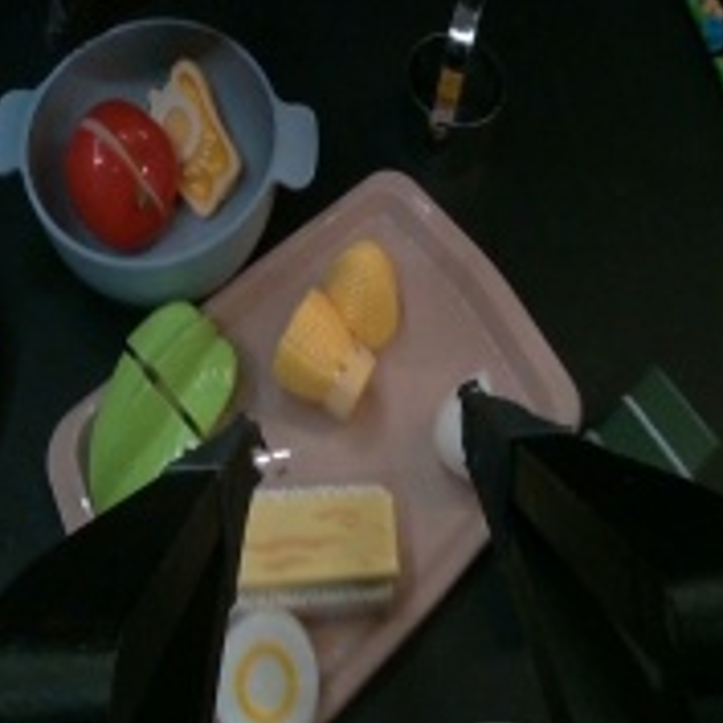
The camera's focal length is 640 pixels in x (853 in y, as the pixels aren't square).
nearer of the green leaf at (169, 390) and the pink cutting board at (443, 296): the green leaf
the yellow starfruit at (336, 324) distance to camera: 315 mm
the spot at pixel (565, 377) depth value: 341 mm
estimated depth of the spot at pixel (671, 173): 406 mm
the green leaf at (169, 390) to the yellow starfruit at (336, 324) dist: 83 mm
the spot at pixel (504, 357) distance from the pink cutting board at (443, 296): 42 mm
the spot at pixel (504, 357) distance to camera: 349 mm
the spot at pixel (210, 390) camera range: 294 mm
